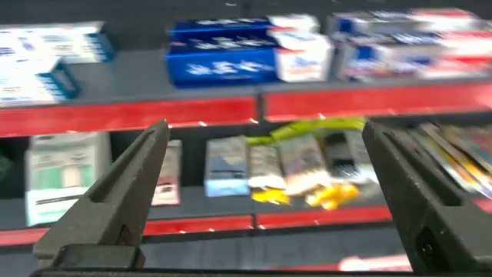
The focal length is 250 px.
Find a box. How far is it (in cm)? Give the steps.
Position in the image: (226, 158)
Edge pixels: (206, 167), (246, 165)
Size in the image = √((246 - 206)² + (167 - 165)²) = 40 px
Real size ≈ 11.6 cm
Depth = focal length × real size / size in the image = 250 × 11.6 / 40 = 72.5 cm
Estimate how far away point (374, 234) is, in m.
0.97
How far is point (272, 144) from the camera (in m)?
0.80
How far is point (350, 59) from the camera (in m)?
0.35
